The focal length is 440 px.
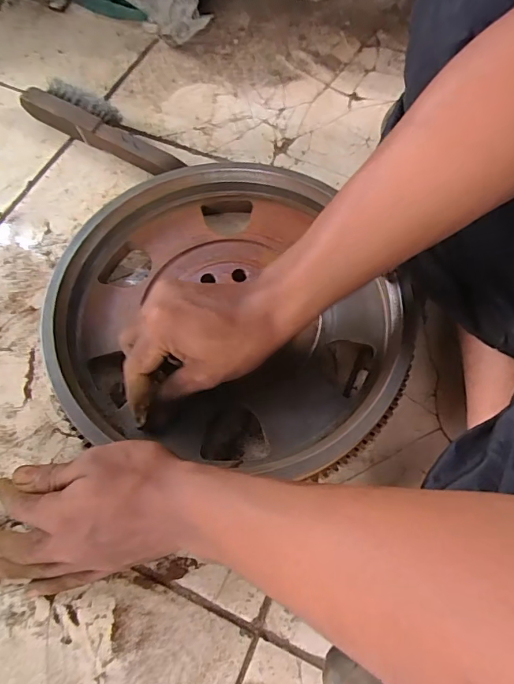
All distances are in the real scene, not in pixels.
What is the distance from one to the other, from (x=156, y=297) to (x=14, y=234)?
24.8cm

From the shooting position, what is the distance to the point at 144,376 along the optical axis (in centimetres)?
32.5

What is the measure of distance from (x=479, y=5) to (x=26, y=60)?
54.3 cm

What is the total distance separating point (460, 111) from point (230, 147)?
1.064ft

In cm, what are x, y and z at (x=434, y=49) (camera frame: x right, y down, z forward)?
(13.6, -22.5, 34.1)

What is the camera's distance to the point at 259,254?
43.5 cm

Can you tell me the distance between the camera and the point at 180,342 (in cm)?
31.2

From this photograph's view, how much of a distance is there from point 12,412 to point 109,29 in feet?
1.77

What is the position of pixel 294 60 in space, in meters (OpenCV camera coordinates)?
(0.050, -0.375, 0.593)

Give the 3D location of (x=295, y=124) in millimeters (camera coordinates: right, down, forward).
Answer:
(47, -267, 545)

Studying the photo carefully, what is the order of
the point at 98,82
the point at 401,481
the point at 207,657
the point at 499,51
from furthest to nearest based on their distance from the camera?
the point at 98,82 → the point at 401,481 → the point at 207,657 → the point at 499,51

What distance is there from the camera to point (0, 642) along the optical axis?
12.41 inches

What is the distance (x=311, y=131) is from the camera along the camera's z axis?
539 millimetres

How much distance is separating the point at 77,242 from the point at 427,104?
30.1 cm

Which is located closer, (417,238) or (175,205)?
(417,238)

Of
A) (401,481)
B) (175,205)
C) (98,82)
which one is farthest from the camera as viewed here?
(98,82)

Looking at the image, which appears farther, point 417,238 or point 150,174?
point 150,174

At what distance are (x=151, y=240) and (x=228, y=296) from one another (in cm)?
16.3

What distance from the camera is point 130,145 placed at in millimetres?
475

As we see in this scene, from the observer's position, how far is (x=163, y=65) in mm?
583

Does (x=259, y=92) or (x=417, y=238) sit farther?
(x=259, y=92)

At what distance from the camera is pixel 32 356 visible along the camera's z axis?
1.347ft

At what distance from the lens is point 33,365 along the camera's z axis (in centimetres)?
40.6
